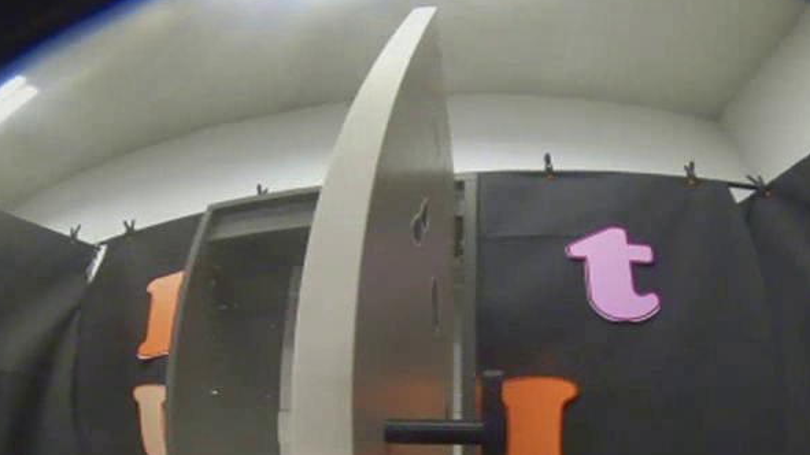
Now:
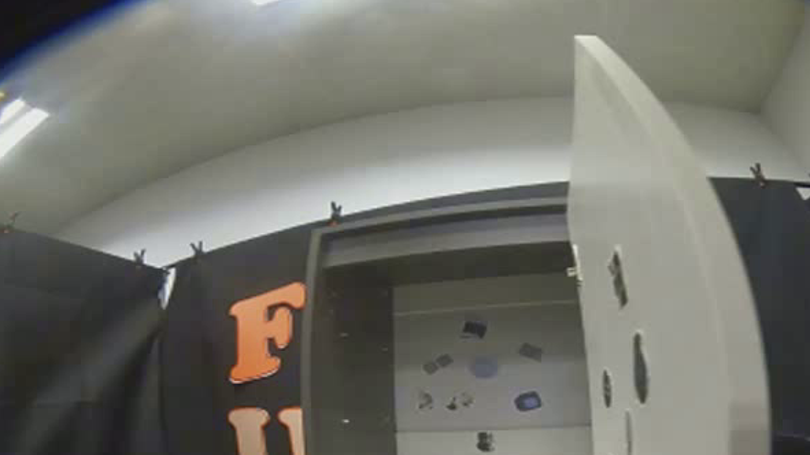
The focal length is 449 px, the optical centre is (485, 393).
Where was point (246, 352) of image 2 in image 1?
[155, 329]
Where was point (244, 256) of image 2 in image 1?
[168, 235]
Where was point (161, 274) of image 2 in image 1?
[92, 250]
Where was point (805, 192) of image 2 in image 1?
[738, 193]
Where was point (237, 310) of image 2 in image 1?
[154, 287]
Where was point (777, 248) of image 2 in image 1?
[695, 248]
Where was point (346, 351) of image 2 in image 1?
[223, 323]
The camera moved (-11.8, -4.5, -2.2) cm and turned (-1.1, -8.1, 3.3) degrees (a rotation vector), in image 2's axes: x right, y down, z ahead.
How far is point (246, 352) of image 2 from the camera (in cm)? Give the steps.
In image 1: (155, 329)
Lens distortion: too large to triangulate
Depth by eye ≈ 122.7 cm
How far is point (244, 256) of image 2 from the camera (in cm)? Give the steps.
In image 1: (168, 235)
Lens distortion: too large to triangulate
Depth by eye ≈ 131.8 cm
